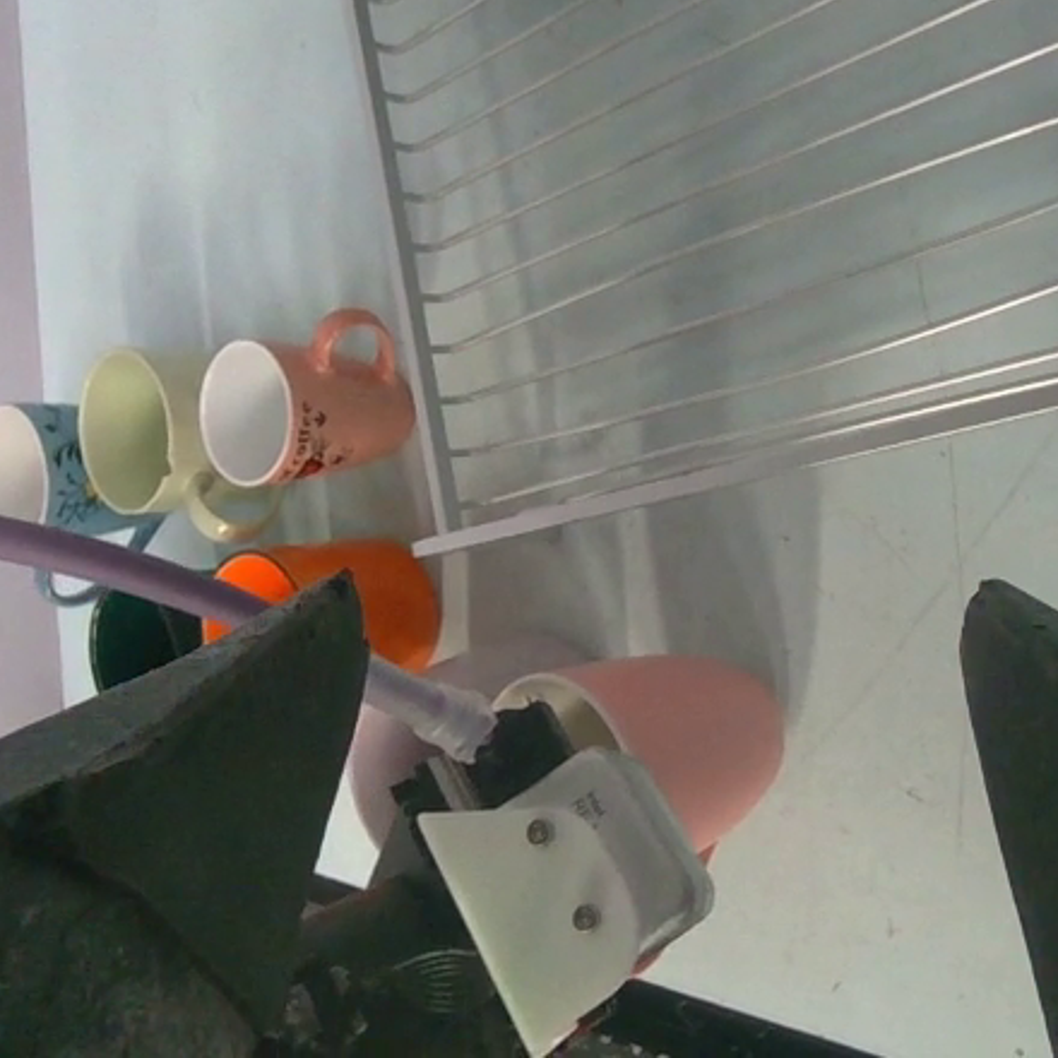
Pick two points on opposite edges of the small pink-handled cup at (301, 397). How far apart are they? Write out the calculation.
Real size ≈ 6.1 cm
Endpoints: (285, 344), (323, 470)
Size in the image = sqrt((323 - 285)^2 + (470 - 344)^2) = 132 px
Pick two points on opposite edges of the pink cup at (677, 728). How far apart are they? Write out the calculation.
Real size ≈ 8.4 cm
Endpoints: (589, 664), (764, 792)
Size in the image = sqrt((764 - 589)^2 + (792 - 664)^2) = 217 px
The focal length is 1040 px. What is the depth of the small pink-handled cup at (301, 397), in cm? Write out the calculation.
Depth = focal length * real size / size in the image = 1040 * 6.1 / 132 = 48.1 cm
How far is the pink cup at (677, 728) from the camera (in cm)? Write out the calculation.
Depth = focal length * real size / size in the image = 1040 * 8.4 / 217 = 40.3 cm
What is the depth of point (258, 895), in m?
0.110
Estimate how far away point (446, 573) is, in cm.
54.4
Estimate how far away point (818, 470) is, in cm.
42.5
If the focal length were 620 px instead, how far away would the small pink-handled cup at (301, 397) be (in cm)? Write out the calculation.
Depth = focal length * real size / size in the image = 620 * 6.1 / 132 = 28.7 cm
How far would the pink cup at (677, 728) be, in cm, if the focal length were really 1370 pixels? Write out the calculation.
Depth = focal length * real size / size in the image = 1370 * 8.4 / 217 = 53.0 cm
